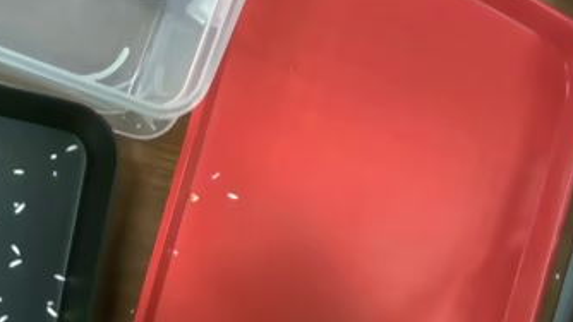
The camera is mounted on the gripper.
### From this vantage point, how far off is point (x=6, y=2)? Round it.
27 centimeters

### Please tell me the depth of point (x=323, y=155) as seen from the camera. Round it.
36 centimeters

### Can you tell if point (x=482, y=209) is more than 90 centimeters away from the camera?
no

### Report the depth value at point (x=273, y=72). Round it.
35 centimeters

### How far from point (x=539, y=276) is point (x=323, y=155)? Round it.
20 centimeters

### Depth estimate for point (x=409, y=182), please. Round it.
39 centimeters

